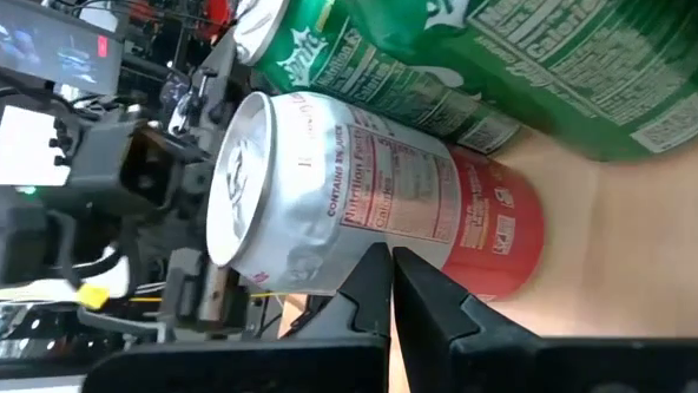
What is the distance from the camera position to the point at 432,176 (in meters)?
0.12

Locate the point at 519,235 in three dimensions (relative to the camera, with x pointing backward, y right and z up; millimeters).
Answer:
(-145, 66, -15)

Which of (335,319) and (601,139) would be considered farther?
(601,139)

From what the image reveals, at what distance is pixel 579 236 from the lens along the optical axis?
144 mm

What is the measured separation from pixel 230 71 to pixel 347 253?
0.83 m

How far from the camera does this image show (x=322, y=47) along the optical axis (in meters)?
0.12

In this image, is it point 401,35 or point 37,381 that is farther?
point 37,381

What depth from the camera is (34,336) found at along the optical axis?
8.658 ft

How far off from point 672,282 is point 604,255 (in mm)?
22

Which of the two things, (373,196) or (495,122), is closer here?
(373,196)

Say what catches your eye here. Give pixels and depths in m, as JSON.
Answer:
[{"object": "can", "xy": [367, 211], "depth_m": 0.109}]

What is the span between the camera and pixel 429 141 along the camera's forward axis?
0.449ft

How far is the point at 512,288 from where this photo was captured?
155 mm

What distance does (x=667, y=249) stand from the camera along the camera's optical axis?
119mm

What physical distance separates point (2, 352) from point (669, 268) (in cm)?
355.9

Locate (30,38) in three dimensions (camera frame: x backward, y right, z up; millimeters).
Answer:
(-814, -669, 332)

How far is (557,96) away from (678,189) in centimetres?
6.6

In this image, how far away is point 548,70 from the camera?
0.08 metres
